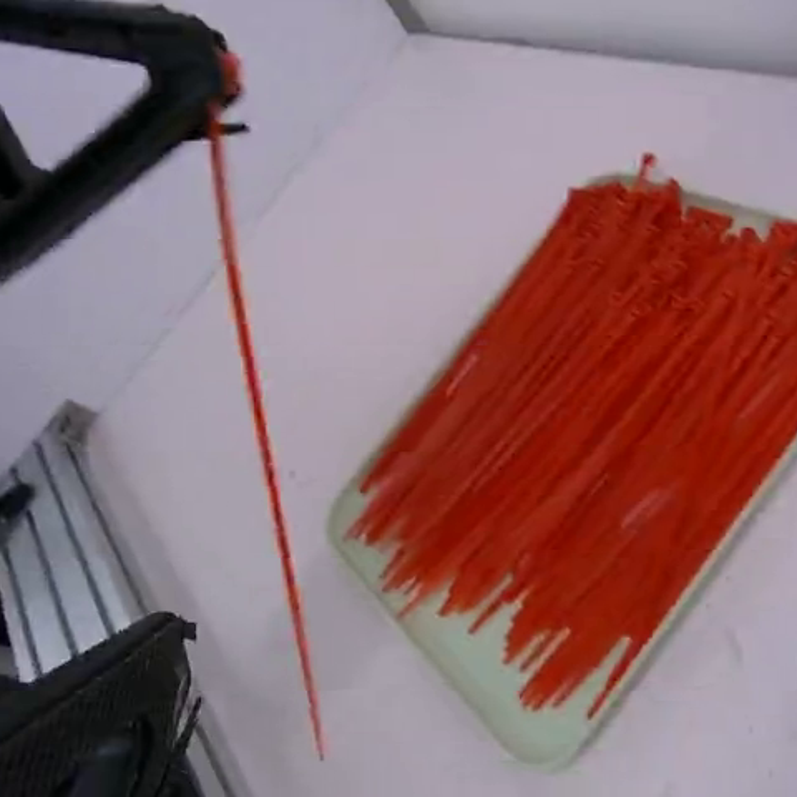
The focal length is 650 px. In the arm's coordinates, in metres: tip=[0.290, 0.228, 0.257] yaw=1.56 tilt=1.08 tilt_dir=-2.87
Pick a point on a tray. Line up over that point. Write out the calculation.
Tray: pixel (547, 738)
Going straight down, the gripper lands at: (781, 755)
Error right in the picture ≈ -0.123 m
Error up in the picture ≈ 0.013 m
Picture right, in the arm's axes = (cos(yaw), sin(yaw)) = (cos(1.56), sin(1.56)) = (0.011, 1.000)
Picture up, in the arm's axes = (-sin(yaw), cos(yaw)) = (-1.000, 0.011)
Move = error right × picture right + error up × picture up = -0.123 × (0.011, 1.000) + 0.013 × (-1.000, 0.011) = (-0.014, -0.123) m
Target = tip + move = (0.290, 0.228) + (-0.014, -0.123) = (0.276, 0.105) m
Length of the move = √((-0.014)² + (-0.123)²) = 0.124 m
Already lined up (within 0.02 m)? 0.124 ≥ 0.02, so no
